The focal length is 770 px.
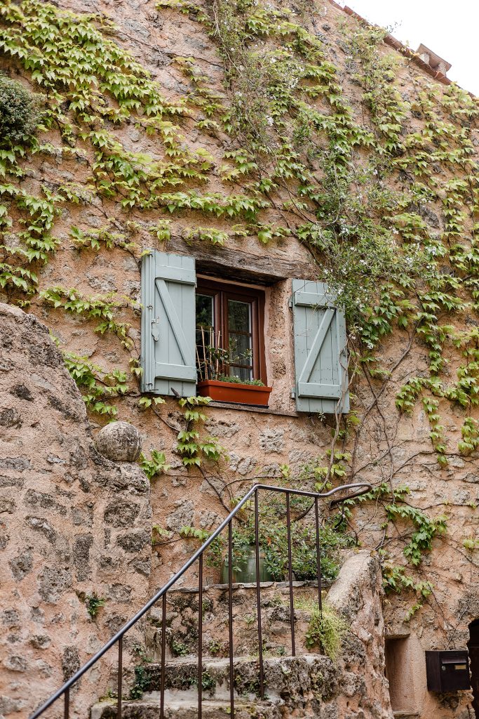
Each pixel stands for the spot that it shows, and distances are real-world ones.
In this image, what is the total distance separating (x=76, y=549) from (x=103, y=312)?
6.24 feet

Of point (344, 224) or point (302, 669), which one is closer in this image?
point (302, 669)

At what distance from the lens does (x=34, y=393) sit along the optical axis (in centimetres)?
434

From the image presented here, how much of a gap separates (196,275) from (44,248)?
4.41 feet

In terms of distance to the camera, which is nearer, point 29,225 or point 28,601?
point 28,601

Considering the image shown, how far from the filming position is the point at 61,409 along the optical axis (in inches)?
174

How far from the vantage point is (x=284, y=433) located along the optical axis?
20.4 ft

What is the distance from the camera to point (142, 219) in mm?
6043

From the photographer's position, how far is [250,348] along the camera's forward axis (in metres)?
6.52

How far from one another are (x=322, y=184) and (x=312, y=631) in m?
4.09

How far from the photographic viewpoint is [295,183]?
272 inches

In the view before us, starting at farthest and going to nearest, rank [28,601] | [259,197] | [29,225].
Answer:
[259,197]
[29,225]
[28,601]

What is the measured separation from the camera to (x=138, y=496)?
469 centimetres

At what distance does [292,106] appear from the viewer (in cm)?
711

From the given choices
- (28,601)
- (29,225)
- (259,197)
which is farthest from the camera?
(259,197)

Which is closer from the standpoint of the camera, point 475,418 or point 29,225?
point 29,225

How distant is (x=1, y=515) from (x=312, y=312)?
10.9 ft

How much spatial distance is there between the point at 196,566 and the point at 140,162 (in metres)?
3.10

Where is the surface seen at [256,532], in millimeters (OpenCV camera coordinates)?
(91, 933, 4168)

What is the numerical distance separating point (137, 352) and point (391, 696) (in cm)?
336

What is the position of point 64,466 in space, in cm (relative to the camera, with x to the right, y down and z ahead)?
(-99, 61, 438)

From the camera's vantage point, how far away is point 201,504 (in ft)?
18.8

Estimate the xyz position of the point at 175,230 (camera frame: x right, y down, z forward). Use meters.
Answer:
(-0.51, -1.02, 6.14)
